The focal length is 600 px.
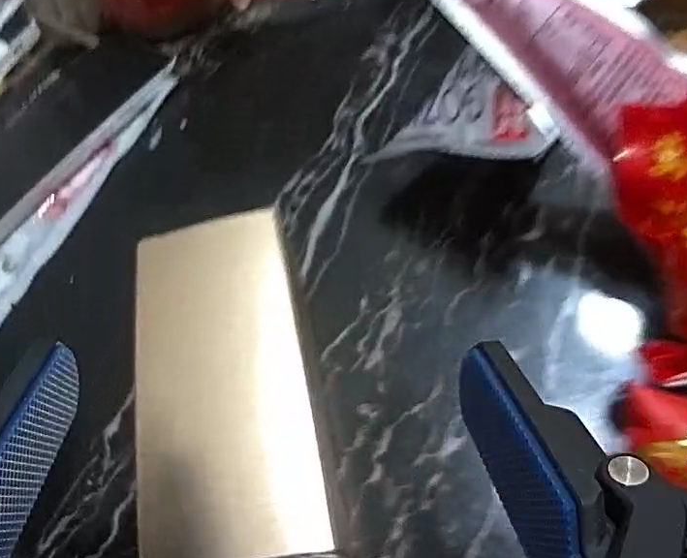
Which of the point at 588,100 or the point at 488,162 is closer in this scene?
the point at 588,100

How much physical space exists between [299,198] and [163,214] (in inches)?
2.24

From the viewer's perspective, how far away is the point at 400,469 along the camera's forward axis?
0.537 feet

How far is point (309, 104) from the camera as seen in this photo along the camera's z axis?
0.256 m

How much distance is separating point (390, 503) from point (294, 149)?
0.146m

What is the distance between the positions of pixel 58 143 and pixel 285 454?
20.1 cm

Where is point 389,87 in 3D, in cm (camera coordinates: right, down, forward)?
(2.1, -8.3, 25.2)

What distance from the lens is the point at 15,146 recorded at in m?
0.262

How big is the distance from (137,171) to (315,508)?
0.180 m

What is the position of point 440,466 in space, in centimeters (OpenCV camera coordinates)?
(2.8, 5.3, 16.2)

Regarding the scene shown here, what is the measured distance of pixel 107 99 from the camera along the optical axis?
265 millimetres

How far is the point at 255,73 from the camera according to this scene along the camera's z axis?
0.901 feet

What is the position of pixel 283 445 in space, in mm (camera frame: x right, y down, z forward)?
(-13, 39, 134)

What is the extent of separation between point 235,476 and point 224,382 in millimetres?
25

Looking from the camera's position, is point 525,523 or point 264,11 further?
point 264,11

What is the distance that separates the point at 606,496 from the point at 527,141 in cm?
11.7

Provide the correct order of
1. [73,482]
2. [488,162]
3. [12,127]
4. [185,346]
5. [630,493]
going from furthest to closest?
[12,127]
[488,162]
[73,482]
[185,346]
[630,493]

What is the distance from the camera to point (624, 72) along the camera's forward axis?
162 mm

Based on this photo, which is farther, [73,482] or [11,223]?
[11,223]

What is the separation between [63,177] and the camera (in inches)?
9.76

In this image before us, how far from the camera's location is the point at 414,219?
0.692ft

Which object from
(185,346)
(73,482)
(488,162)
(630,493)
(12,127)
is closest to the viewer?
(630,493)

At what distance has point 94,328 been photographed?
0.675ft
